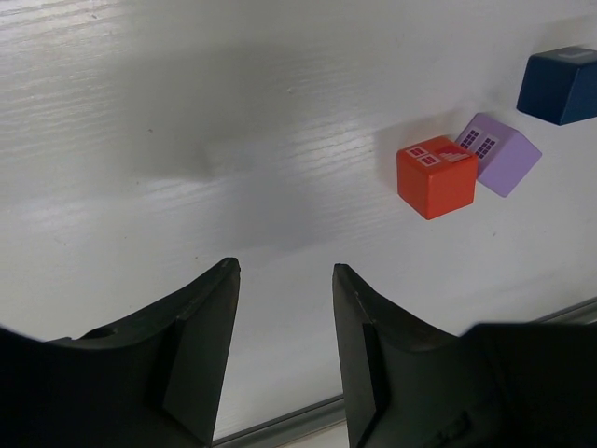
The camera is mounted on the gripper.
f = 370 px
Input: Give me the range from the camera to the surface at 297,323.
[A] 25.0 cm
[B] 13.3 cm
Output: [A] 25.0 cm
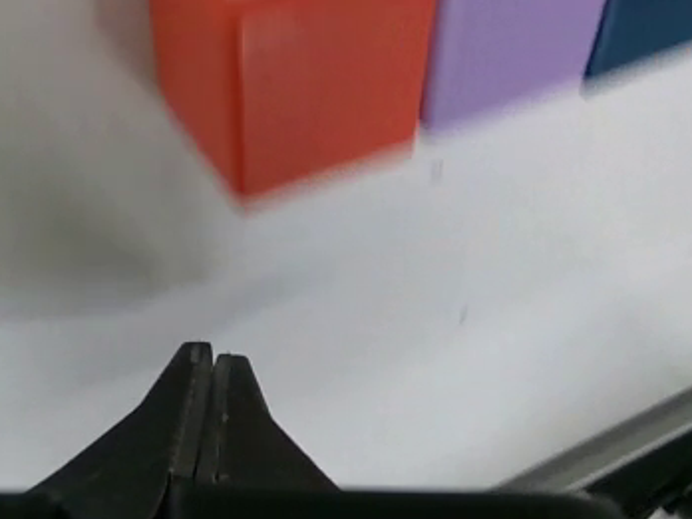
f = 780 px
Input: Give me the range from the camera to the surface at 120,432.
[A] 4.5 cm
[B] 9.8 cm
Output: [B] 9.8 cm
